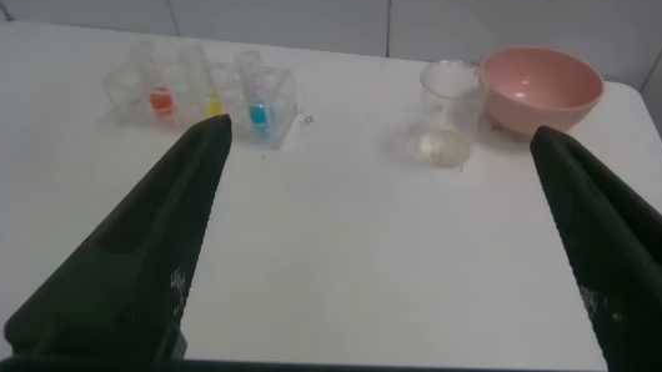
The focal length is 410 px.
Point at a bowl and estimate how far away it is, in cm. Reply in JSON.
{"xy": [540, 85], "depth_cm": 55.7}
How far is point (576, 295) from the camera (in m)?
0.381
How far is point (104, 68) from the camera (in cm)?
68.5
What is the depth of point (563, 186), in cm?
9.9
